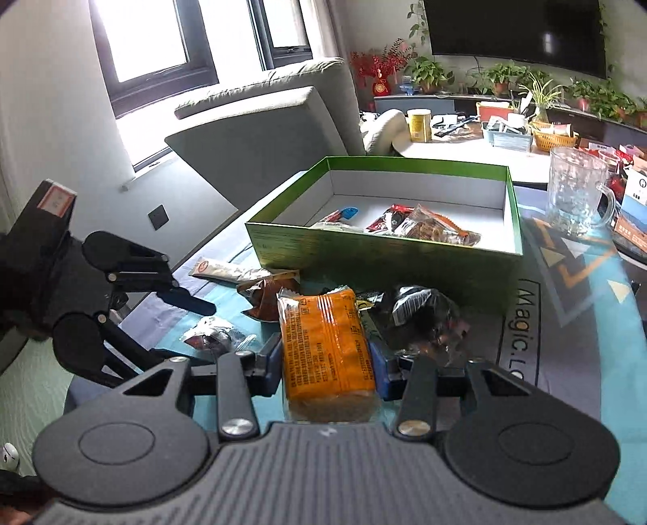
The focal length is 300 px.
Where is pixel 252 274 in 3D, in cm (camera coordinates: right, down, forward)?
(-8.8, 0.8, 34.8)

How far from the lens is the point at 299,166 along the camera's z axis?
0.81 meters

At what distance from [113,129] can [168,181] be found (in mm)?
369

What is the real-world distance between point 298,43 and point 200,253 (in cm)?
238.1

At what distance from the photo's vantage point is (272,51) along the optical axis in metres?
1.67

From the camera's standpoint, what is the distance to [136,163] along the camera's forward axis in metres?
1.08

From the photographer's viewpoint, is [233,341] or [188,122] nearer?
[233,341]

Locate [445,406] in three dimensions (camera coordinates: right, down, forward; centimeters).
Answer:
(8.2, 9.5, 17.9)

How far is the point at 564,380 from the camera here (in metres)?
0.17

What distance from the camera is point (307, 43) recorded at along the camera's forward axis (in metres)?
1.98

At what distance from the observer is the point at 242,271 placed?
0.36 meters

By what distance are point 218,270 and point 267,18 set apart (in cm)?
221.1

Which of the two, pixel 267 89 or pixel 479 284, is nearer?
pixel 479 284

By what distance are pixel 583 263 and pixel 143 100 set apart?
1.55 meters

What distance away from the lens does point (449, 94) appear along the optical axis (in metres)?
2.00

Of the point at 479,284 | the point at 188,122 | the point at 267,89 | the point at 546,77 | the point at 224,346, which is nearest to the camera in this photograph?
the point at 479,284

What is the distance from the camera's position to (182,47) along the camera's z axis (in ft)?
3.66

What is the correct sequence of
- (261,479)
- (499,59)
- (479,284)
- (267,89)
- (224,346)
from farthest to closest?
1. (499,59)
2. (267,89)
3. (224,346)
4. (479,284)
5. (261,479)

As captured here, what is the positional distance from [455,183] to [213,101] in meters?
0.72

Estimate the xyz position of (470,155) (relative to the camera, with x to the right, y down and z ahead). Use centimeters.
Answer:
(44.6, -35.2, 81.3)

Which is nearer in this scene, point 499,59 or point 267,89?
point 267,89

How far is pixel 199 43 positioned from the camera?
1.16m

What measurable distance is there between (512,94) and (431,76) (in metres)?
0.66
